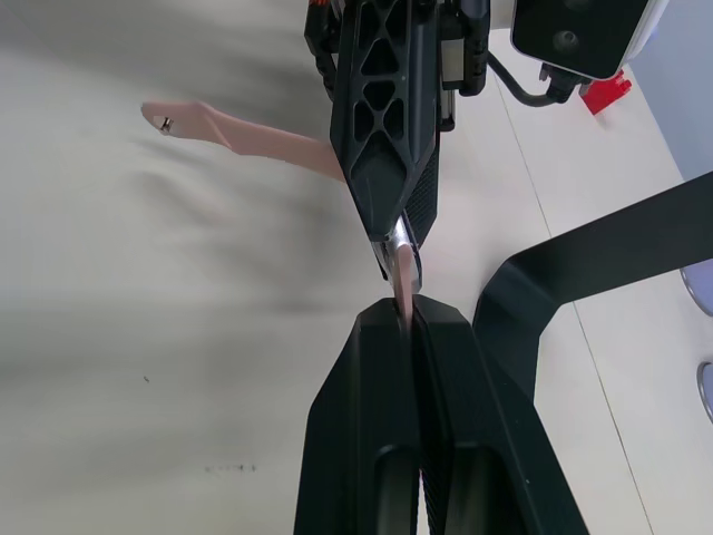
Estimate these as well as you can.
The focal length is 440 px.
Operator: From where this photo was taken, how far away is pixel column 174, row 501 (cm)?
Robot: 13.7 centimeters
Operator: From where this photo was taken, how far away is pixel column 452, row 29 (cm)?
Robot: 13.3 centimeters
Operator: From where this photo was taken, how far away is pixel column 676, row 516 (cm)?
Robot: 29.2 centimeters
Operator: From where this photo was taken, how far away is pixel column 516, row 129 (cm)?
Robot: 37.7 centimeters
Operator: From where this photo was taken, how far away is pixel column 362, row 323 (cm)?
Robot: 7.8 centimeters
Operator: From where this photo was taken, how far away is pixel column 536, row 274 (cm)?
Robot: 27.0 centimeters
